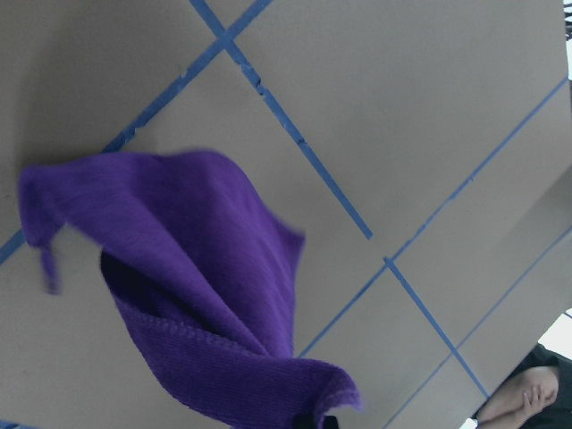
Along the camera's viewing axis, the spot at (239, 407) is 18.3 centimetres out.
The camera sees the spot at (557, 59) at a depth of 60.4 centimetres.
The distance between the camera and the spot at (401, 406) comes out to 87.2 centimetres.
